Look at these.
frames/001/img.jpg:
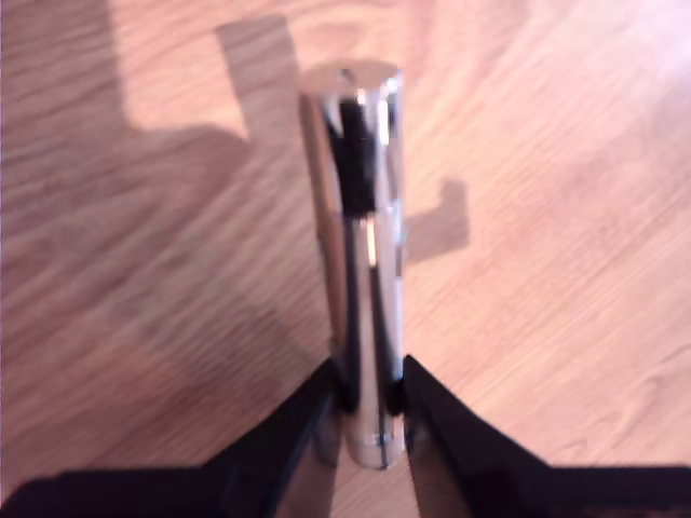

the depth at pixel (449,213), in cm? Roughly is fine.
About 15 cm.
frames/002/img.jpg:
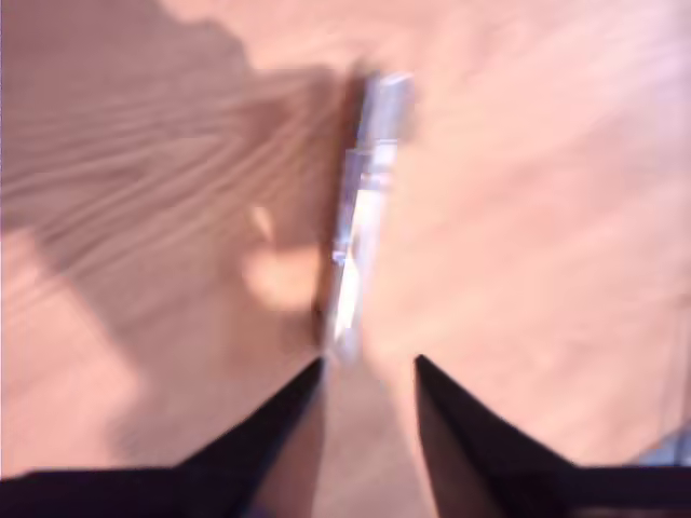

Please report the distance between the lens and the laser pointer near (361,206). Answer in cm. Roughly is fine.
About 19 cm.
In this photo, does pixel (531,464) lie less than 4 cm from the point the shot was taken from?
Nope.
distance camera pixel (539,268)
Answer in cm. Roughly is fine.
About 23 cm.
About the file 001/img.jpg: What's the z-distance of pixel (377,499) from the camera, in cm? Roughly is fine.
About 16 cm.
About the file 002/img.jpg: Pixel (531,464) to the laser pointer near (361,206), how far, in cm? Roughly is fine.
About 12 cm.
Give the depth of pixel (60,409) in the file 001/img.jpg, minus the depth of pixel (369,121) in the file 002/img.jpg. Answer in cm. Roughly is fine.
-6 cm.
